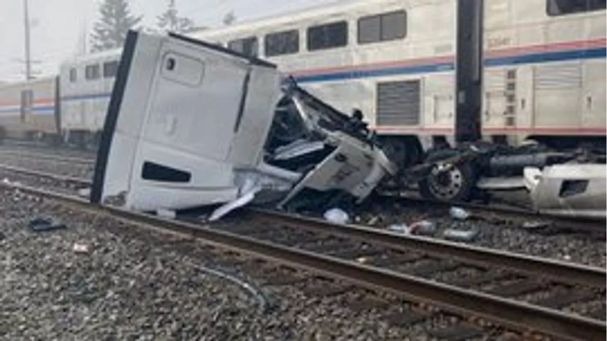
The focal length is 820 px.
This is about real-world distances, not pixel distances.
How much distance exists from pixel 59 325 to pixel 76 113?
23.5 metres

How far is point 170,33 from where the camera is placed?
11.0m

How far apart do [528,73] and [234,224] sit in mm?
4803

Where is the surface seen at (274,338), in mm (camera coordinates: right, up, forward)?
(-204, -1197, 5793)

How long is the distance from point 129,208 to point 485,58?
584cm

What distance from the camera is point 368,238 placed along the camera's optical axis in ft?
31.3

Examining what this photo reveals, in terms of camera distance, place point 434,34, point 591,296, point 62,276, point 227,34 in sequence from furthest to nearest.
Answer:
point 227,34
point 434,34
point 62,276
point 591,296

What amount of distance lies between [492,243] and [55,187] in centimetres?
1018

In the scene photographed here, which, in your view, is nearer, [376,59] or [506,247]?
[506,247]

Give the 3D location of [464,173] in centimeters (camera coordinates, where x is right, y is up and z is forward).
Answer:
(249, -4, 1257)

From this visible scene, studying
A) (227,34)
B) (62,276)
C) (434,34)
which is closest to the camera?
(62,276)

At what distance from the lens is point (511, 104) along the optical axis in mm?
12203

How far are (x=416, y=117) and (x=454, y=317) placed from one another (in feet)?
26.7

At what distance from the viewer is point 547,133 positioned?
11719 mm

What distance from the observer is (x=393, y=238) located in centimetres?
922

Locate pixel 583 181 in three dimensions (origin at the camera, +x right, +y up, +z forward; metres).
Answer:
(3.45, -0.13, 10.04)

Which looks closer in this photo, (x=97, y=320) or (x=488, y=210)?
(x=97, y=320)

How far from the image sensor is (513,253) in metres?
7.91

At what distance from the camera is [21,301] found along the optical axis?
7.10 meters

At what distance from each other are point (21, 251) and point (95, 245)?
0.83 m

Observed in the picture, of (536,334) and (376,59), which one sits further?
(376,59)

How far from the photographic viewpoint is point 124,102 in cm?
1079

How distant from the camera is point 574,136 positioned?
1143 centimetres
